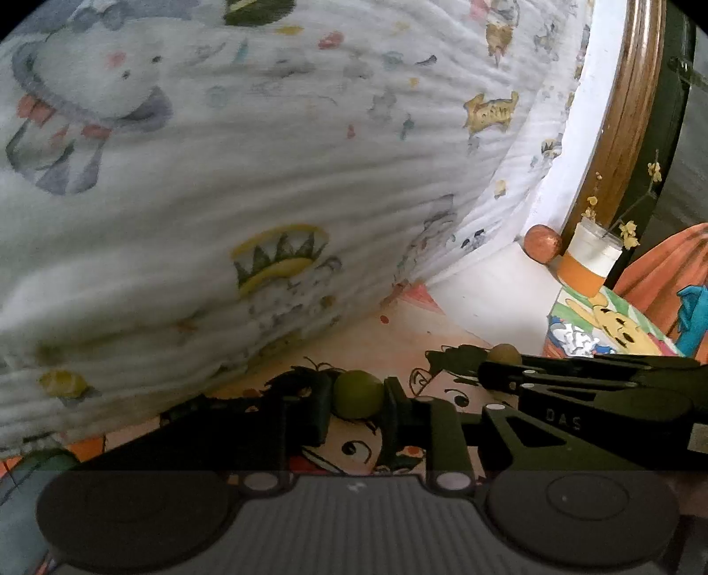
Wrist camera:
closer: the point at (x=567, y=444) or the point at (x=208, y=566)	the point at (x=208, y=566)
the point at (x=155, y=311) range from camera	7.6 centimetres
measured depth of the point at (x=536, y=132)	24.6 centimetres
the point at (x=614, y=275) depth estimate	61.7 centimetres
